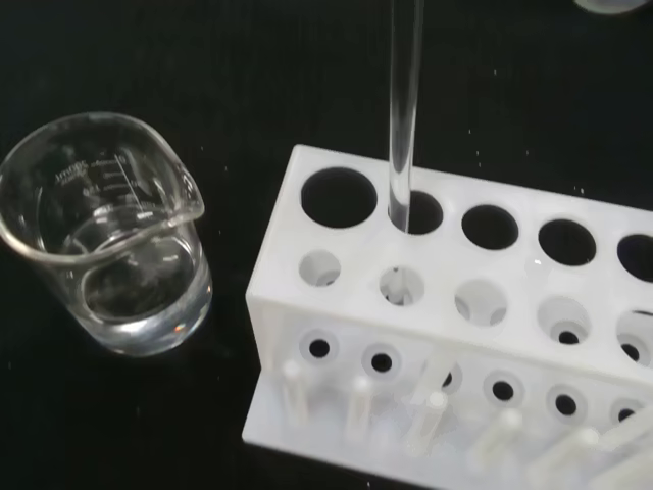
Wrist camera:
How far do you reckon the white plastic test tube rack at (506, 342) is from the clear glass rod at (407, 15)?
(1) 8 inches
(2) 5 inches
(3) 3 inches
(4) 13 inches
2
